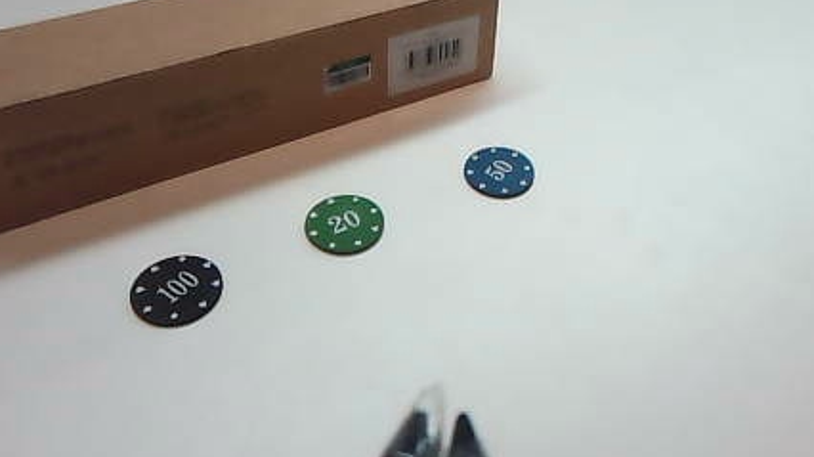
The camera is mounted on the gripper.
1. If the camera wanted to lean toward the box seen at column 39, row 119, which way would it lean, left or right?
left
2. Suppose a robot labels objects in order along a horizontal pass, and the black chip seen at column 174, row 291 gets an earlier label than the green chip seen at column 344, row 224. Did it start at the left or right?
left
3. Would nudging the camera leftward bring the box seen at column 39, row 119 closer to the middle of the view?
yes
4. Would it be wrong to call the box seen at column 39, row 119 the larger one compared with the green chip seen at column 344, row 224?
no
5. Moving a pointer leftward across the image, is the green chip seen at column 344, row 224 reached after the black chip seen at column 174, row 291?
no
6. If claim one is that the box seen at column 39, row 119 is narrower than the black chip seen at column 174, row 291 and claim two is that the box seen at column 39, row 119 is wider than the black chip seen at column 174, row 291, which is accurate, claim two or claim one?
claim two
